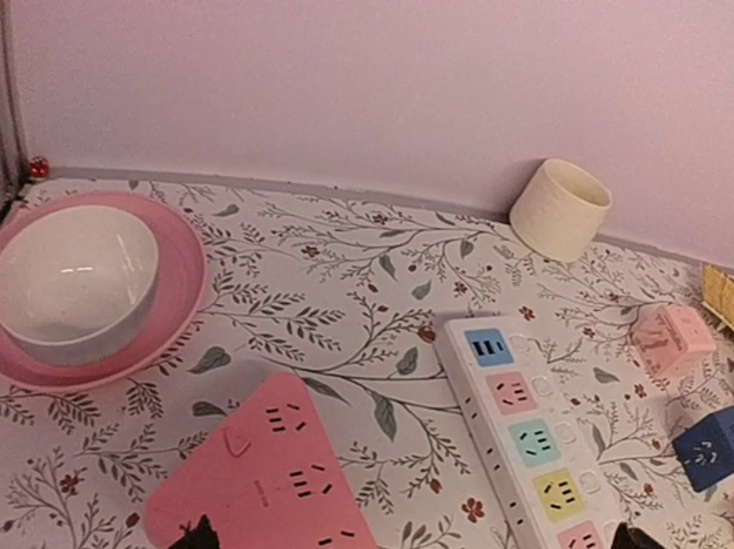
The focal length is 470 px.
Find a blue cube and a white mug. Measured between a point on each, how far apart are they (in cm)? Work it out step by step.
Blue cube: at (719, 443), depth ≈ 34.8 cm
White mug: at (561, 209), depth ≈ 47.2 cm
Difference across the image ≈ 25.6 cm
Depth difference = 47.2 - 34.8 = 12.4 cm
Total distance = sqrt(difference across the image^2 + depth difference^2) = sqrt(25.6^2 + 12.4^2) = 28.4 cm
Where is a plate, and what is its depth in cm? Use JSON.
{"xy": [181, 253], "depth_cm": 33.0}
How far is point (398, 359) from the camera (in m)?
0.362
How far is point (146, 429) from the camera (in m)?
0.260
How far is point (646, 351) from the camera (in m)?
0.458
